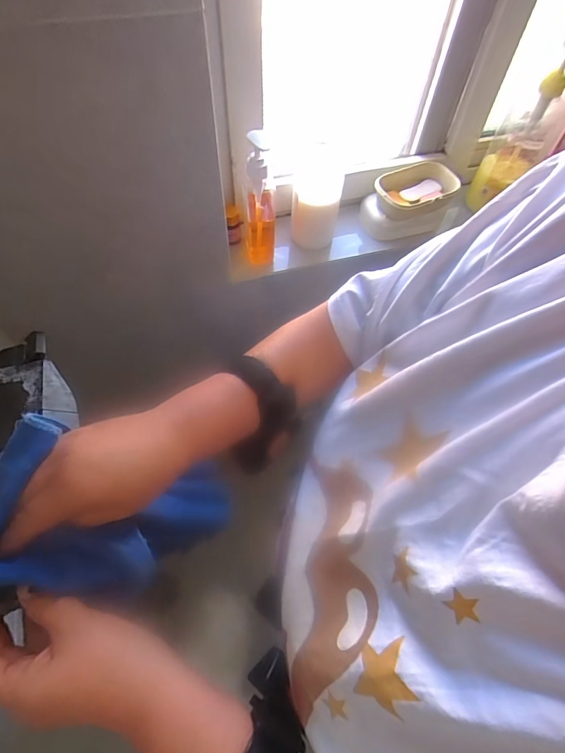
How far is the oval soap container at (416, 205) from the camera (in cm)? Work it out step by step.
Opposite edges: (359, 218), (461, 184)
True size ≈ 18.4 cm
Size in the image = sqrt((461 - 359)^2 + (218 - 184)^2) = 108 px
Focal length ≈ 410 px
Distance from the camera = focal length * true size / size in the image = 410 * 18.4 / 108 = 69.9 cm
